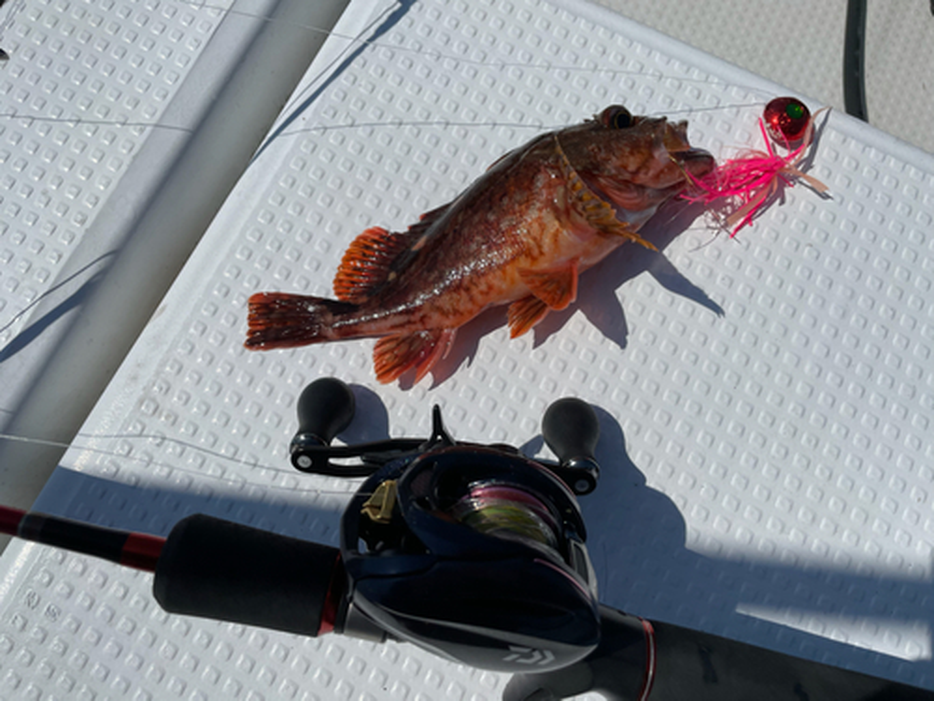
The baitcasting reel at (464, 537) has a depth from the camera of 0.339 m.
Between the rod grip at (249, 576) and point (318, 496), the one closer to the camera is the rod grip at (249, 576).
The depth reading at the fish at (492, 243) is 0.464 m.
